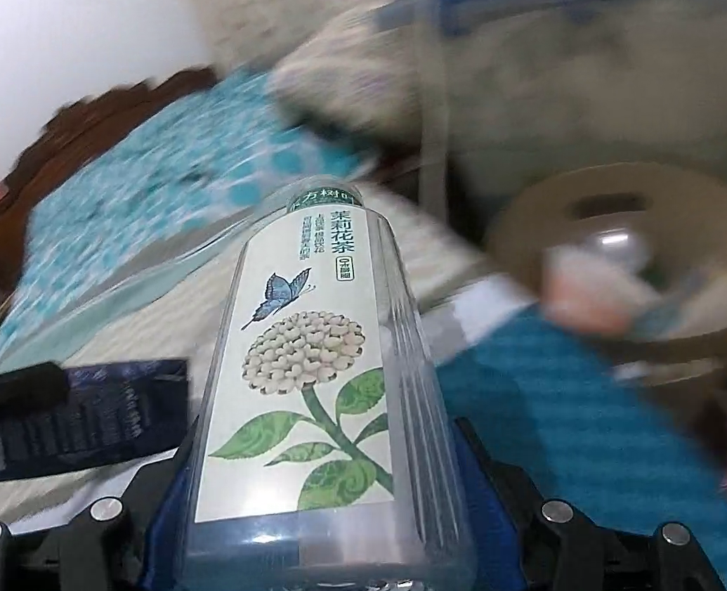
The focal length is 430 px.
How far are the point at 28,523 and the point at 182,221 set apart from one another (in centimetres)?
53.8

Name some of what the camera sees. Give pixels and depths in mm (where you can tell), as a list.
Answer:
- round beige bin (513,221): 327 mm
- carton (107,404): 170 mm
- clear empty tea bottle (318,377)

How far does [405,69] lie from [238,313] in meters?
0.536

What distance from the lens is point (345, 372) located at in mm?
90

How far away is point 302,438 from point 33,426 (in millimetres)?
152

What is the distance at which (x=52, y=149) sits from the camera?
5.667 feet

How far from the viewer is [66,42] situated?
1617 millimetres

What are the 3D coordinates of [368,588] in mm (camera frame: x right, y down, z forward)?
(2, 54, 67)

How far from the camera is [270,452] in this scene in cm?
7.6

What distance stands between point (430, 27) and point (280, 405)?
40.6 cm

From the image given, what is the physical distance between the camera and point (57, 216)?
1611mm

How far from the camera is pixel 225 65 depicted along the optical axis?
83.94 inches

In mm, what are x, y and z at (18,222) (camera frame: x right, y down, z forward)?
(-1762, -415, 1694)

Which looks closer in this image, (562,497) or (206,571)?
(206,571)

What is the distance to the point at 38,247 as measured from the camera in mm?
1533

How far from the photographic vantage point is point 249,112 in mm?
1528

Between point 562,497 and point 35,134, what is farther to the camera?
point 35,134

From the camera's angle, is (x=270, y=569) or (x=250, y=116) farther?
(x=250, y=116)
